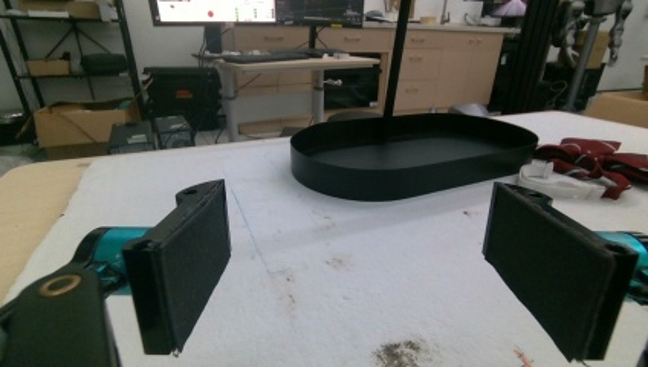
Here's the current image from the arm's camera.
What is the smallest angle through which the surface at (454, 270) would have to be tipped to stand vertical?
roughly 90 deg
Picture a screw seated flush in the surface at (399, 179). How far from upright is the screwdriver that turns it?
roughly 87 deg
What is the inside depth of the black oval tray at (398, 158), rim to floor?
roughly 3 cm
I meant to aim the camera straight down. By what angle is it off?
roughly 65 deg
